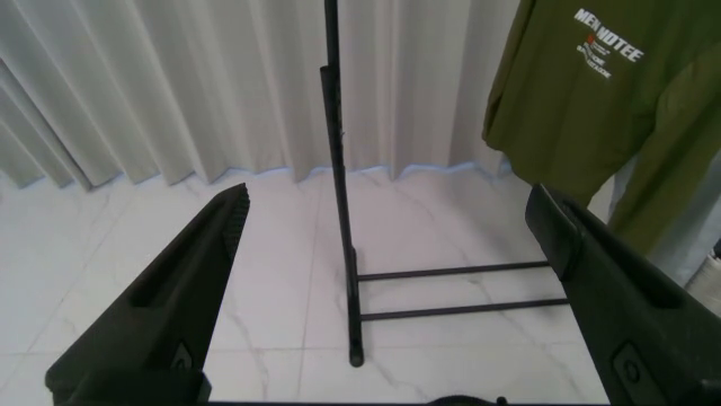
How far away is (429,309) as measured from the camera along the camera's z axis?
3.747 ft

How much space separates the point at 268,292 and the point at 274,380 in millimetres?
292

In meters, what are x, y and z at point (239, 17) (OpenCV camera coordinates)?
(-0.392, -0.616, 1.183)

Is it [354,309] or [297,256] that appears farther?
[297,256]

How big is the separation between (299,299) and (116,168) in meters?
1.079

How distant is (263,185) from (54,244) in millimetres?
821

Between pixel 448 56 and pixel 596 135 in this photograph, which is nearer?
pixel 596 135

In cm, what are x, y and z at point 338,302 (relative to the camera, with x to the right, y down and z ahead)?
(-6.6, 31.4, 117.3)

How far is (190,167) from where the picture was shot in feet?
5.281

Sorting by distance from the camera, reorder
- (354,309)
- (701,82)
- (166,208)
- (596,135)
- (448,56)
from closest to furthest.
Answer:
(701,82)
(596,135)
(354,309)
(448,56)
(166,208)

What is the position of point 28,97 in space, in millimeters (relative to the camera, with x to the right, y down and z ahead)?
(-1209, -394, 1309)

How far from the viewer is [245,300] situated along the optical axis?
1191 millimetres

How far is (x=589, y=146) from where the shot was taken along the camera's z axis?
2.355 feet

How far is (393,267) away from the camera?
1.269 meters

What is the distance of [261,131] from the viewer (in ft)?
4.977

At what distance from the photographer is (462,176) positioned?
161.8 centimetres

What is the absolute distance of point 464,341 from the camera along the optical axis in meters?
1.067

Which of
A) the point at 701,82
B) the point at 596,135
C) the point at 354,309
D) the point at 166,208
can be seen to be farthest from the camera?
the point at 166,208

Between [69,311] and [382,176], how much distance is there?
1241mm

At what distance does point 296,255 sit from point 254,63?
27.80 inches

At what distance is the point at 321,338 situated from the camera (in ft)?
3.561

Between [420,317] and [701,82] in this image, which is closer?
[701,82]

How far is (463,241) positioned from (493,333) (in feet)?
1.180
